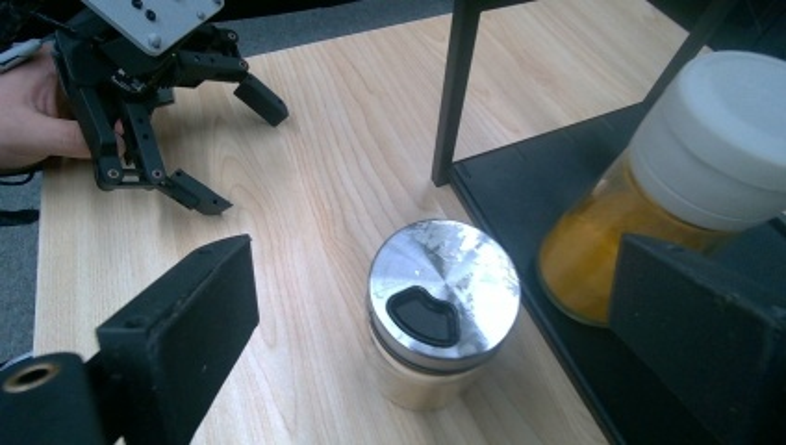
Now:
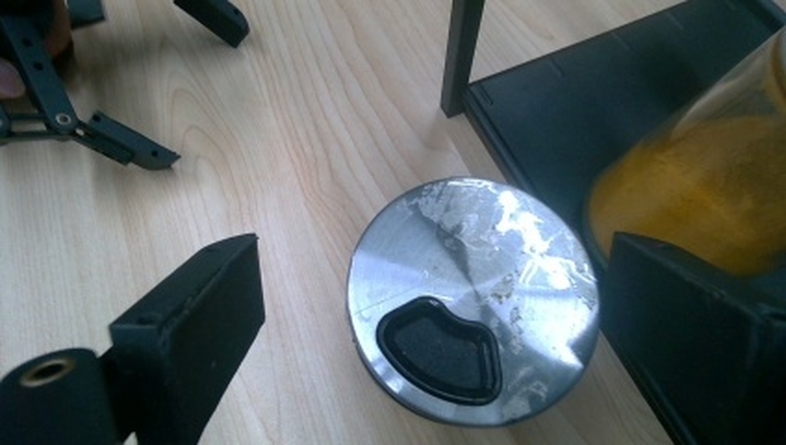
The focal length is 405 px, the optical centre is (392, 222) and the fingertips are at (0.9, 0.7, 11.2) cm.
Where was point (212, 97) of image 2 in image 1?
[253, 163]
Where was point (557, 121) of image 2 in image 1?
[520, 192]
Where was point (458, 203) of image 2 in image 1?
[437, 233]
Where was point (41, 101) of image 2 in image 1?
[144, 160]
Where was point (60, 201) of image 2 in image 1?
[129, 237]
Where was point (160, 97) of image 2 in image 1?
[213, 161]
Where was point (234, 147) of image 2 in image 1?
[269, 202]
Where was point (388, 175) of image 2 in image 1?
[389, 228]
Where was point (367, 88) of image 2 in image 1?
[375, 162]
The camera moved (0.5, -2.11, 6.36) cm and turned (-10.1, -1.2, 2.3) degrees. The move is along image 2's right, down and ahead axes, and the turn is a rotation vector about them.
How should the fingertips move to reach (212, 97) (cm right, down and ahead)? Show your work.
Same point in image 1: (253, 163)
Lens distortion: small
With the camera's turn undone = (253, 163) rotated by (10.1, 1.2, -2.3) degrees = (253, 94)
Shift in x = 253 - 212 = 41 px
Pixels from centre = 253 - 392 = -139 px
Depth = (focal length · move right - pixels from centre · move ahead) / shift = (405 · 0.5 - (-139) · 6.36) / 41 = (202.5 - (-884.04)) / 41 = 1086.54 / 41 = 26.5 cm
Right of the camera = (x - centre x) · depth / focal length = (212 - 392) · 26.5 / 405 = -11.8 cm
Down from the camera = (y - centre y) · depth / focal length = (97 - 222) · 26.5 / 405 = -8.2 cm
From the fingertips = (right, down, depth) - fingertips = (-11.8, -8.2, 26.5) - (0.9, 0.7, 11.2) = (-12.7, -8.9, 15.3) cm
If I closed now, would that point be between the fingertips? no
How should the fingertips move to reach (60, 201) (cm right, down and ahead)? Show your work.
Same point in image 1: (129, 237)
Lens distortion: small
With the camera's turn undone = (129, 237) rotated by (10.1, 1.2, -2.3) degrees = (139, 176)
Shift in x = 139 - 60 = 79 px
Pixels from centre = 139 - 392 = -253 px
Depth = (focal length · move right - pixels from centre · move ahead) / shift = (405 · 0.5 - (-253) · 6.36) / 79 = (202.5 - (-1609.08)) / 79 = 1811.58 / 79 = 22.9 cm
Right of the camera ≈ -19.0 cm
Down from the camera ≈ -1.2 cm
From the fingertips = (right, down, depth) - fingertips = (-19.0, -1.2, 22.9) - (0.9, 0.7, 11.2) = (-19.9, -1.9, 11.7) cm
If I closed now, would that point be between the fingertips? no
